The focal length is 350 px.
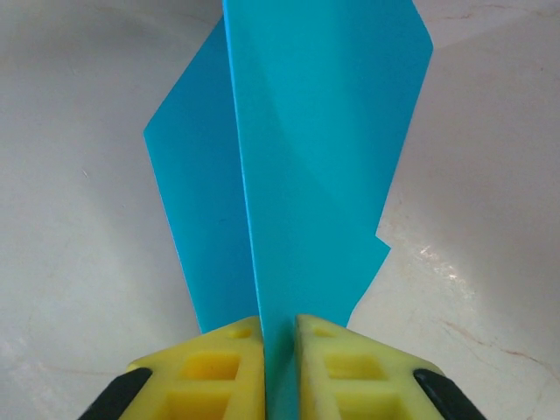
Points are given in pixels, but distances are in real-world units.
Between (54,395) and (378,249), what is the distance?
0.376 feet

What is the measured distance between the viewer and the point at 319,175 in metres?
0.128

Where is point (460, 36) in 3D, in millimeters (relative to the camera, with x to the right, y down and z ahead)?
(89, -84, 165)

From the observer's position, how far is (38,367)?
10.6 cm

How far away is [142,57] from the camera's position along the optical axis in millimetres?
151

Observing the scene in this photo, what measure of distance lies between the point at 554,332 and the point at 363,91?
11.3cm

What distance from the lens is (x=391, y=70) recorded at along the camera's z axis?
0.151 metres

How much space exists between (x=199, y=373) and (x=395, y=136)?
0.379ft

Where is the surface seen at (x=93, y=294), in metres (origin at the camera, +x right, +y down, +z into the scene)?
(-0.062, 0.028, 0.115)

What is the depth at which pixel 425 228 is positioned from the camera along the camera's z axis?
129mm

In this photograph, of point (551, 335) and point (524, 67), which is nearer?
point (551, 335)

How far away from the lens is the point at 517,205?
13.5cm

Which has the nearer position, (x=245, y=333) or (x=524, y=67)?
(x=245, y=333)

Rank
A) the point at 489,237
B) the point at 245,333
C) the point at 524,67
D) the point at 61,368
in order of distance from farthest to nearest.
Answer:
1. the point at 524,67
2. the point at 489,237
3. the point at 61,368
4. the point at 245,333

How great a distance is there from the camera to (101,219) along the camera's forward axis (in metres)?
0.124

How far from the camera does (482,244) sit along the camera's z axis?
128 millimetres

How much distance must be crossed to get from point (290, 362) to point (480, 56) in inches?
6.43
